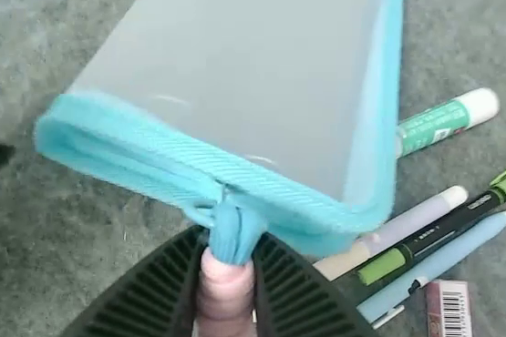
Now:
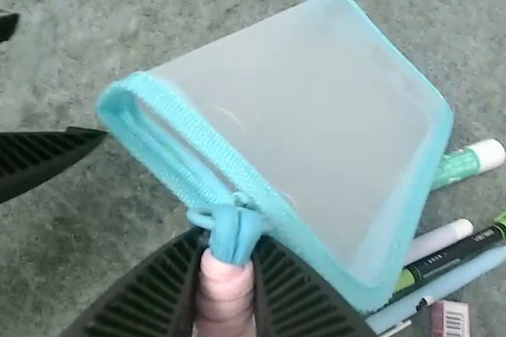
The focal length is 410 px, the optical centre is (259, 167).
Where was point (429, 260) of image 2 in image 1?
[420, 236]
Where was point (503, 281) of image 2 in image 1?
[504, 251]
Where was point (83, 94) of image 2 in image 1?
[5, 81]
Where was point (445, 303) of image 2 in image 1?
[440, 283]
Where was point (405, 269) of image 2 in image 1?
[393, 248]
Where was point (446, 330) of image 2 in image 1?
[443, 313]
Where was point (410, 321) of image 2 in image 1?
[403, 307]
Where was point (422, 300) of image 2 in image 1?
[415, 281]
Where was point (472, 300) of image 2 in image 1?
[471, 275]
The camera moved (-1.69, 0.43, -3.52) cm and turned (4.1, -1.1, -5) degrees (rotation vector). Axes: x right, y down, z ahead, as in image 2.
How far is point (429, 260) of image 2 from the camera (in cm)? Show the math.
Match in image 1: (420, 236)
Lens distortion: small
Corrected for the turn = (420, 236) rotated by (-4.1, 1.1, 5) degrees = (424, 282)
Parallax in y = 282 − 260 = 22 px
Pixels from centre = 282 − 167 = 115 px
Depth = (focal length × move down − pixels from centre × move ahead) / parallax = (410 × 0.43 − 115 × (-3.52)) / 22 = (176.3 − (-404.8)) / 22 = 581.1 / 22 = 26.4 cm
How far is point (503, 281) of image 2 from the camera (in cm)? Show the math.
Match in image 1: (504, 251)
Lens distortion: small
Corrected for the turn = (504, 251) rotated by (-4.1, 1.1, 5) degrees = (510, 305)
Parallax in y = 305 − 281 = 24 px
Pixels from centre = 305 − 167 = 138 px
Depth = (focal length × move down − pixels from centre × move ahead) / parallax = (410 × 0.43 − 138 × (-3.52)) / 24 = (176.3 − (-485.76)) / 24 = 662.06 / 24 = 27.6 cm
